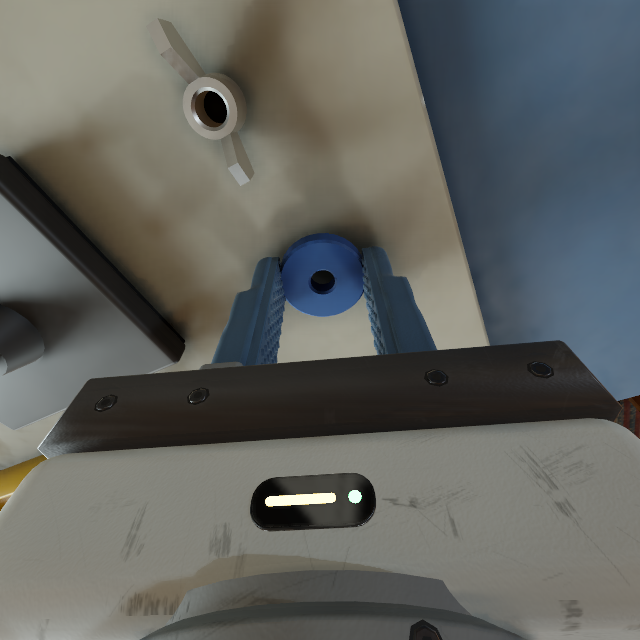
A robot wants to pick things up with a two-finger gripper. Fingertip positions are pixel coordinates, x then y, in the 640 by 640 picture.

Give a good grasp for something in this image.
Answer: [[180, 147], [255, 57]]

